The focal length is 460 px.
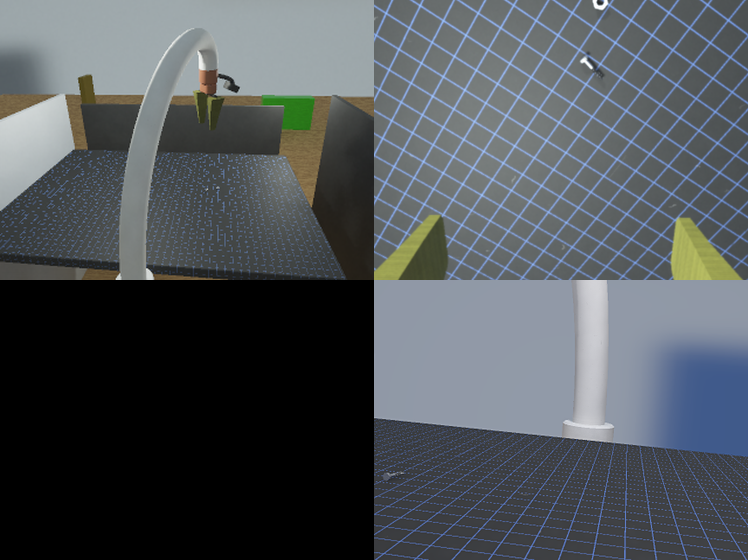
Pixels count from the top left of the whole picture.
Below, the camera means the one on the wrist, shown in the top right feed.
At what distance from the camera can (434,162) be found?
15.97 inches

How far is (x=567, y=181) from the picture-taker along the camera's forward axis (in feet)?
1.329

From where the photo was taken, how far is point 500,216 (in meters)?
0.424

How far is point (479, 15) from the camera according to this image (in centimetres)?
35.3

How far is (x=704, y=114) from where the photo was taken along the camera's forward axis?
0.373m

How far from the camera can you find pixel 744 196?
1.313 feet

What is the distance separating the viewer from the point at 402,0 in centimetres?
35.2

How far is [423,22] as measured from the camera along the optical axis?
358 mm
